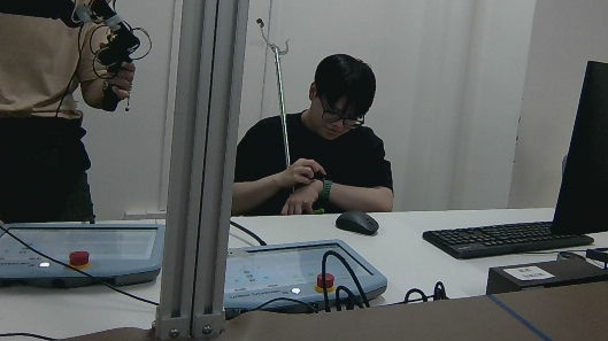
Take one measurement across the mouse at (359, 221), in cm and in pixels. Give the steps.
Real span ≈ 10.0 cm
Endpoints: (338, 217), (378, 226)
Span in the image = √((378 - 338)² + (226 - 217)²) = 41 px
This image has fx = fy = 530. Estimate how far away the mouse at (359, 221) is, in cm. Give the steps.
Depth = focal length × real span / span in the image = 530 × 10.0 / 41 = 129.3 cm
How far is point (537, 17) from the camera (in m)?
2.311
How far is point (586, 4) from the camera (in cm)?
243.3
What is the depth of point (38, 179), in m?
1.300
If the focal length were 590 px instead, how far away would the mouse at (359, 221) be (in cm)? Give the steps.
Depth = focal length × real span / span in the image = 590 × 10.0 / 41 = 143.9 cm
